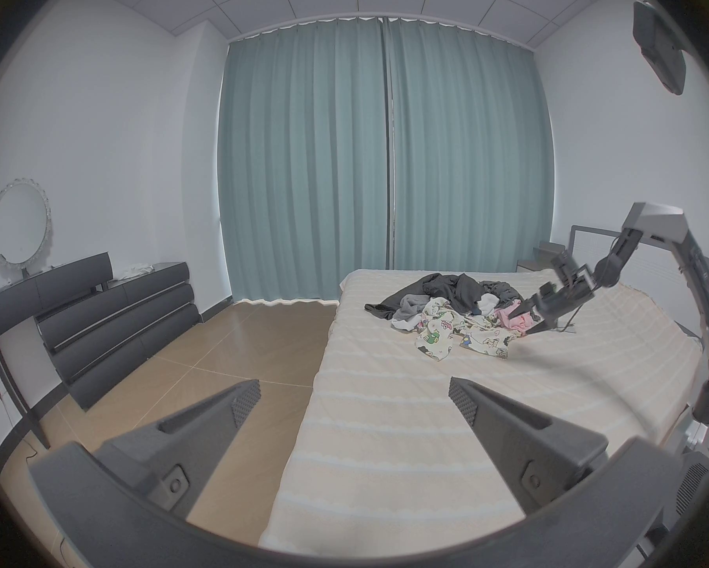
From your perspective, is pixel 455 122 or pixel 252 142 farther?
pixel 252 142

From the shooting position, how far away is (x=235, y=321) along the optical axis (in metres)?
1.61

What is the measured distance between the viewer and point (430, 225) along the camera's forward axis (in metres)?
1.62

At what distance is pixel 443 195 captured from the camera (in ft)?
5.05

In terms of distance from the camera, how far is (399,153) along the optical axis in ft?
4.79

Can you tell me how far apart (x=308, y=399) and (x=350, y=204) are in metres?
1.42

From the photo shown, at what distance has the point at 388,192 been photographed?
5.147ft

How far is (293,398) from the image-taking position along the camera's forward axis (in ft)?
2.88

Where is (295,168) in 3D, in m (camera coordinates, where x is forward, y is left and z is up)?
(1.563, 0.511, 0.988)

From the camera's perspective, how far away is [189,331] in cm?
137.6

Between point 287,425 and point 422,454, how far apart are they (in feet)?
2.27

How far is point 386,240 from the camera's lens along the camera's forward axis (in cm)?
167.7

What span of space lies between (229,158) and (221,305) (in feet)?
4.65

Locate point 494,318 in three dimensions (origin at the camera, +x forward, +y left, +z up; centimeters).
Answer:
(62.9, -49.5, -12.2)

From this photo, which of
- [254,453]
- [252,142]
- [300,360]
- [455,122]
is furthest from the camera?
[252,142]

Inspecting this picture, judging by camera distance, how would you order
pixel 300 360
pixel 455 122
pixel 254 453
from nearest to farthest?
pixel 254 453, pixel 300 360, pixel 455 122

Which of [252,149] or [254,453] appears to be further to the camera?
[252,149]

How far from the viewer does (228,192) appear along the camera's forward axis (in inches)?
64.18

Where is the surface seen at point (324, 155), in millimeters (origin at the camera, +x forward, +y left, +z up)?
(1504, 253, 1070)

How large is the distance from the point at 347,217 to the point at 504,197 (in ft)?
4.74

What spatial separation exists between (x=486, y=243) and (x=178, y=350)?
8.684 feet

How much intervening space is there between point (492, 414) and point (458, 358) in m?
0.53
